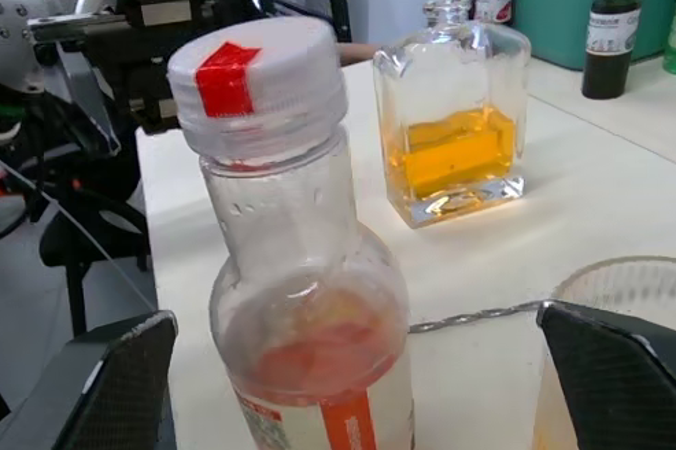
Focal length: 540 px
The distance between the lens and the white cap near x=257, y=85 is 10.9 cm.
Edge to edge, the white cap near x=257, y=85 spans 3.6 cm.
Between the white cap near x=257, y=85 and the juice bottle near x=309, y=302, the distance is 6.0 cm.
